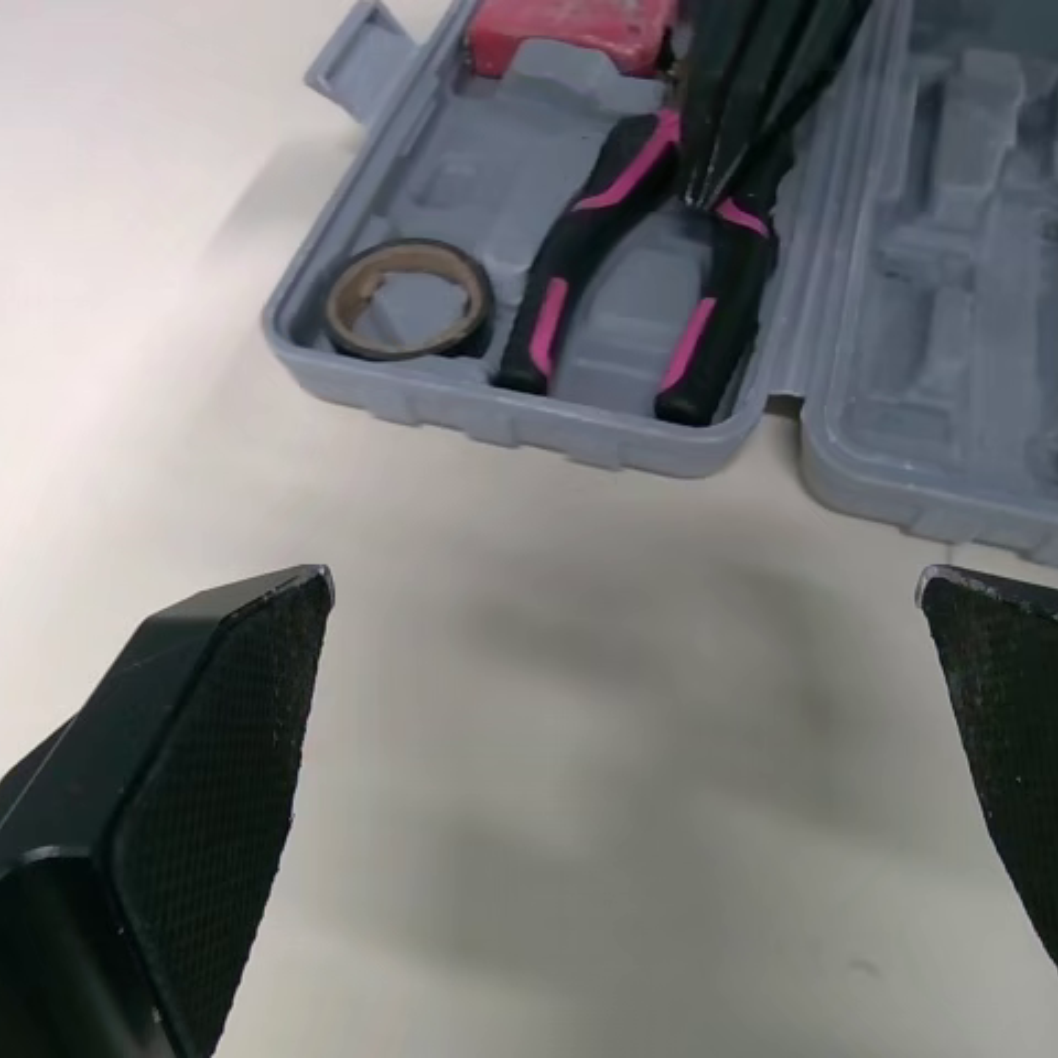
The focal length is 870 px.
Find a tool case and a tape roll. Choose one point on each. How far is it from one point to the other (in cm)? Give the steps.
Tool case: at (935, 309), depth ≈ 21.2 cm
Tape roll: at (353, 287), depth ≈ 21.7 cm
Gap across the image ≈ 14.3 cm
Depth gap = 21.7 − 21.2 = 0.5 cm
Total distance = √(gap across the image² + depth gap²) = √(14.3² + 0.5²) = 14.3 cm
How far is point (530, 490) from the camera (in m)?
0.196
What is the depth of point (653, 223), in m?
0.232
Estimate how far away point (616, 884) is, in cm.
15.6
